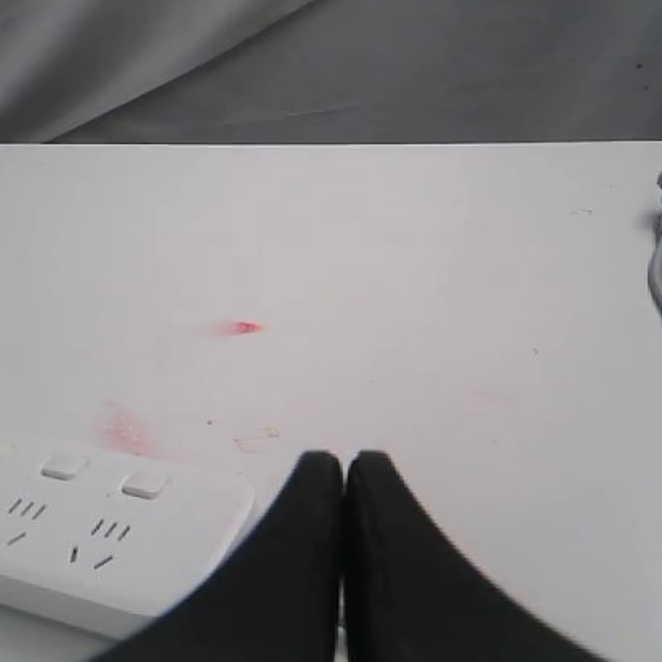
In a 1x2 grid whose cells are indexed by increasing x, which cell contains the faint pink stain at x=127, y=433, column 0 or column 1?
column 0
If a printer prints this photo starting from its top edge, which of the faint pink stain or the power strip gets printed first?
the faint pink stain
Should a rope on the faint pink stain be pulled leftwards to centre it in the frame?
no
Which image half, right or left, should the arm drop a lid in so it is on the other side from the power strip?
right
